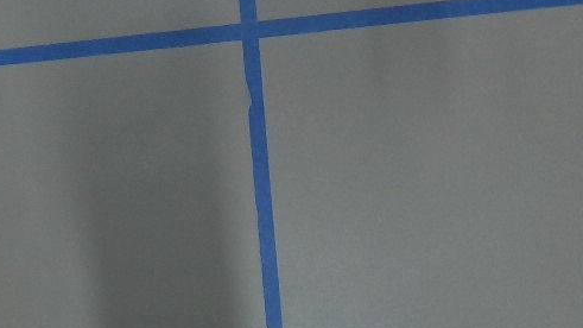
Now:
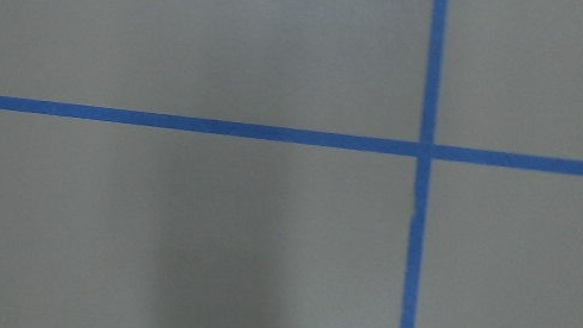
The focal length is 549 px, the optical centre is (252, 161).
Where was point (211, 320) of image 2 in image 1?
[33, 265]
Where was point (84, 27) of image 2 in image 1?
out of view
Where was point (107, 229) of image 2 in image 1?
out of view
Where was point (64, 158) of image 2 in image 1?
out of view
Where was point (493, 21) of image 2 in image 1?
out of view
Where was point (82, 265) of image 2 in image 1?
out of view
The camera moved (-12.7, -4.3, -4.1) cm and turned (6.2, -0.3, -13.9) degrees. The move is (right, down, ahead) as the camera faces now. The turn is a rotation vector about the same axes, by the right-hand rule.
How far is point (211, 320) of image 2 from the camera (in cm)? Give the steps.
Same point in image 1: (33, 265)
Lens distortion: small
Corrected for the turn = (33, 265) rotated by (-6.2, 0.3, 13.9) degrees = (6, 270)
Parallax in x = 6 - 211 = -205 px
Pixels from centre = 6 - 252 = -246 px
Depth = (focal length * move right - pixels from centre * move ahead) / parallax = (549 * (-12.7) - (-246) * (-4.1)) / (-205) = (-6972.3 - 1008.6) / (-205) = -7980.9 / (-205) = 38.9 cm
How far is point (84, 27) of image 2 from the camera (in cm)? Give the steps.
Same point in image 1: out of view, so can't triangulate
Estimated depth ≈ 40.9 cm
